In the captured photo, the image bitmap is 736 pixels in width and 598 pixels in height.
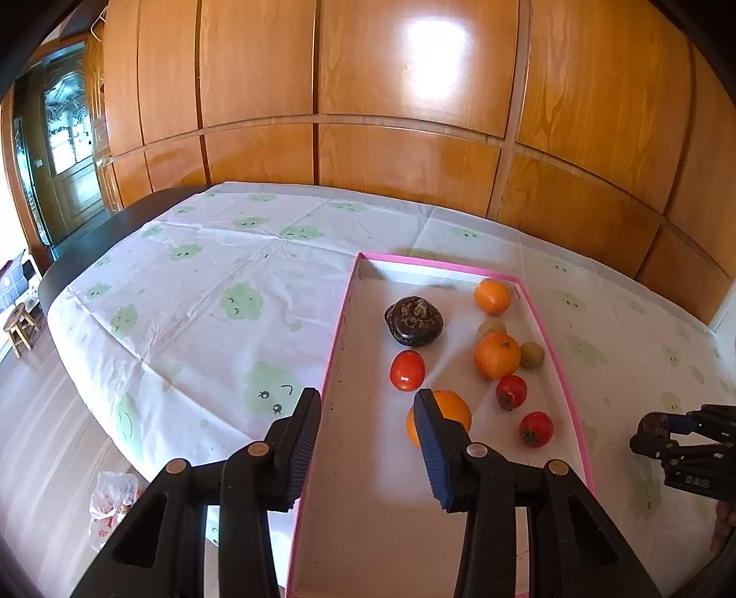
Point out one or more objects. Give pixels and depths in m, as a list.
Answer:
- small yellowish-green round fruit (491, 328): 0.230 m
- shallow pink-rimmed cardboard tray (342, 322): 0.223 m
- round orange citrus fruit (453, 407): 0.157 m

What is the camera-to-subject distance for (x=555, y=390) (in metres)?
0.192

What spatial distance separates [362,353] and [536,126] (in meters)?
0.481

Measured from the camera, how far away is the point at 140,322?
0.244m

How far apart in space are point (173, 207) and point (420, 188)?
0.561 meters

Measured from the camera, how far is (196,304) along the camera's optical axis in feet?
0.884

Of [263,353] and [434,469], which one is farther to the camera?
[263,353]

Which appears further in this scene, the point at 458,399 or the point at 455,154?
the point at 455,154

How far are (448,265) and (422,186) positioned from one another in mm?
293

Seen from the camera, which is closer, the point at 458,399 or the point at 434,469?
the point at 434,469

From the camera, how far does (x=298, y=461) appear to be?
3.04 inches

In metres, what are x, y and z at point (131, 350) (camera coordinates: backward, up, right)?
(-0.215, -0.031, -0.240)

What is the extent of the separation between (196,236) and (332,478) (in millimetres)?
420

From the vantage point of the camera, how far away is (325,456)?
0.165 meters

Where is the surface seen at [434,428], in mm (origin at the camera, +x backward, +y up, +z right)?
(-88, -36, 23)

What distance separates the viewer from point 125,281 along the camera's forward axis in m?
0.303

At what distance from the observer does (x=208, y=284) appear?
296mm

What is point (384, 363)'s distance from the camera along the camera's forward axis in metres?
0.222
